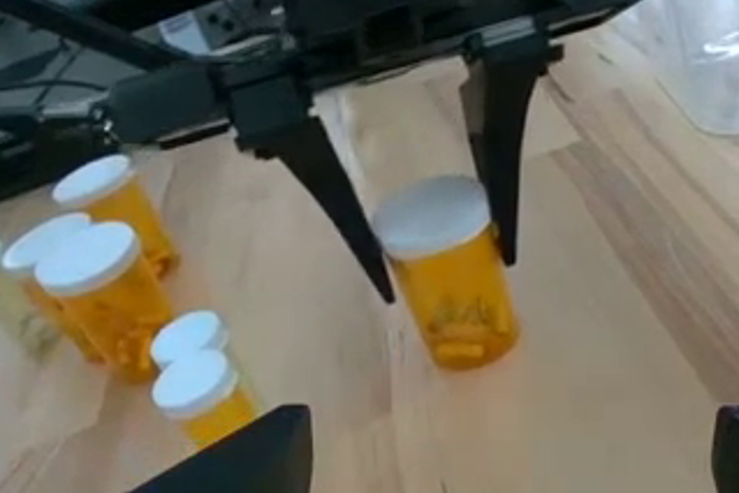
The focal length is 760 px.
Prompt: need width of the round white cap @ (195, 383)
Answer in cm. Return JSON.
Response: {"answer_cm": 2.5}

